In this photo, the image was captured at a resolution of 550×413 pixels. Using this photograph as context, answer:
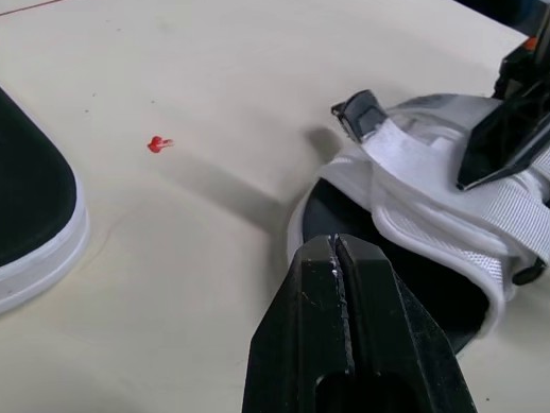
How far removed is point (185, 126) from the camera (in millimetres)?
229

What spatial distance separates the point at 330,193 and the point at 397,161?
3.7 cm

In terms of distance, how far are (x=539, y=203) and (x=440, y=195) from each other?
0.143 ft

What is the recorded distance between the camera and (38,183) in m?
0.15

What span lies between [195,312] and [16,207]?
72 mm

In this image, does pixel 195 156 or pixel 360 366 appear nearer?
pixel 360 366

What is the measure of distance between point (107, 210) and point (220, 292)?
5.8cm

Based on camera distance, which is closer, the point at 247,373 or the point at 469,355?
the point at 247,373

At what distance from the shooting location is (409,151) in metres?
0.18

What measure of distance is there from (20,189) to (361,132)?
13.6cm

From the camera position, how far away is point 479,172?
0.17m

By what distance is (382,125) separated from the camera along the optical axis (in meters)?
0.19

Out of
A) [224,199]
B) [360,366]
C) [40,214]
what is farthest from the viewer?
[224,199]

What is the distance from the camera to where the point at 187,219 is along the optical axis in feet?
0.61

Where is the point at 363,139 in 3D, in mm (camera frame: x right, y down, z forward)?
(40, -30, 185)

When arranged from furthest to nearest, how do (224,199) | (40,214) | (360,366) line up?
(224,199)
(40,214)
(360,366)

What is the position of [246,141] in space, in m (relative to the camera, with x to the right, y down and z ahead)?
(-0.015, -0.036, 0.236)

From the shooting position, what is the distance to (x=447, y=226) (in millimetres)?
166

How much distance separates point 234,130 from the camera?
0.24 m

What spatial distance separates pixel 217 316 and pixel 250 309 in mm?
13

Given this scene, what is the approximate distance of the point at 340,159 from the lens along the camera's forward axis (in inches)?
7.86

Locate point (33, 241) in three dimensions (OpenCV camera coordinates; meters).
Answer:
(-0.079, 0.012, 0.140)

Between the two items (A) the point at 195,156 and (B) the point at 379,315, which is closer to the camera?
(B) the point at 379,315
